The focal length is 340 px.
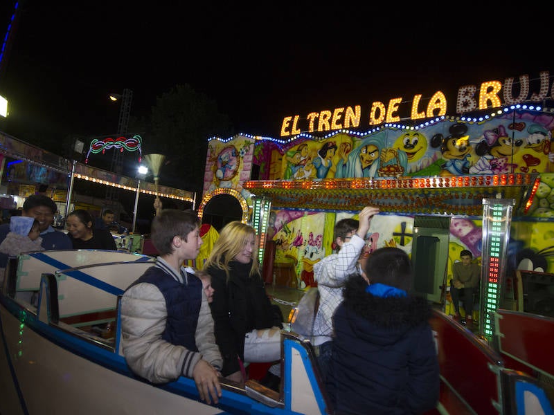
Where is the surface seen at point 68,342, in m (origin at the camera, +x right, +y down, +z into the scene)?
(-1.27, 0.83, 2.12)

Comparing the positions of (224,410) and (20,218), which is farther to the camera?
(20,218)

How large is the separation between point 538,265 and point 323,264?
7.89 metres

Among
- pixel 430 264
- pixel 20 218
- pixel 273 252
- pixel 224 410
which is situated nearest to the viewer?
pixel 224 410

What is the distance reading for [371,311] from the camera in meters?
1.61

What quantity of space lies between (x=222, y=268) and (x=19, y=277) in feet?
6.03

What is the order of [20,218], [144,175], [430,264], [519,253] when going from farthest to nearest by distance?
[144,175] > [430,264] > [519,253] > [20,218]

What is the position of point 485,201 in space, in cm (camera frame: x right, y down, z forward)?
(413, -12, 670)

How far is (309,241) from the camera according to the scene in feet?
38.9

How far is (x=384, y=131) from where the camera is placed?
10662 millimetres

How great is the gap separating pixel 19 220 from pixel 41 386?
2.26 meters

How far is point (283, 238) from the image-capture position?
1244cm

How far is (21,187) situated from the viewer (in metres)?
17.4

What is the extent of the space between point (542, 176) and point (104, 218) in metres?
10.9

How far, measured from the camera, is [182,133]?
23.4 m

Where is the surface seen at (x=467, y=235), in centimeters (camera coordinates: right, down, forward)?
(507, 74, 898)

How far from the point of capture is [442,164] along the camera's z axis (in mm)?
9529

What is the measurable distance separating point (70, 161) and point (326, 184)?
21.8 feet

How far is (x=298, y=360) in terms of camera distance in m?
1.46

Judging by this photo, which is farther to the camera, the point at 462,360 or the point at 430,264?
the point at 430,264

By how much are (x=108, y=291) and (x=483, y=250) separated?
660cm

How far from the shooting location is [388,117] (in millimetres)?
10829

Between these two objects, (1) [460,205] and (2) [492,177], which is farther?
(1) [460,205]
